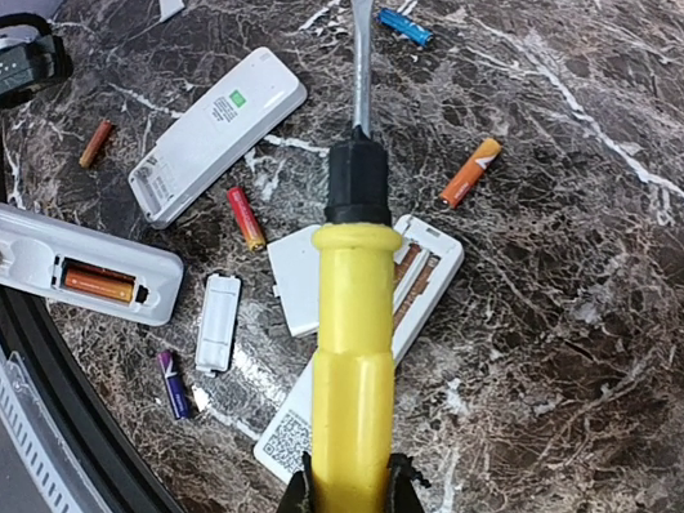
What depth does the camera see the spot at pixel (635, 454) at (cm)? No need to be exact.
17 cm
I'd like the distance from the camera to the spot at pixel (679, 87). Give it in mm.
199 mm
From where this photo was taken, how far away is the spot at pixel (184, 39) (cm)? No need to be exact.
33 cm
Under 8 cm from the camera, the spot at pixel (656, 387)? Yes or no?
no
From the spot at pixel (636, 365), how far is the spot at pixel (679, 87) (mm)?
168 mm
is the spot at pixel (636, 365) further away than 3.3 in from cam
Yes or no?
yes
